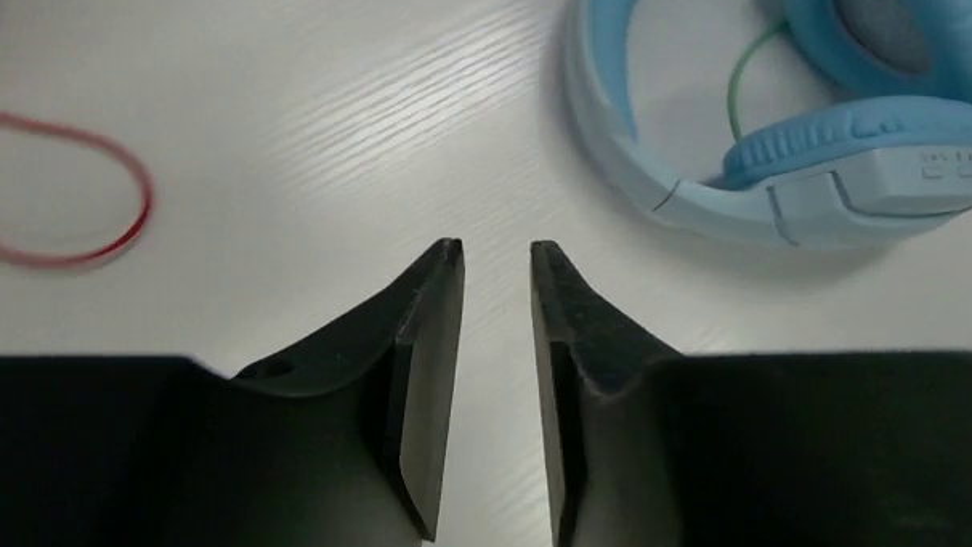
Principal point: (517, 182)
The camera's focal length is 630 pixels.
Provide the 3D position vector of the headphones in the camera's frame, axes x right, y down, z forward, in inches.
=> [7.0, -3.1, 11.2]
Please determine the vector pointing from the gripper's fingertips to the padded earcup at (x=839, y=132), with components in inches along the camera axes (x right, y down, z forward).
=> [5.3, -1.4, 3.9]
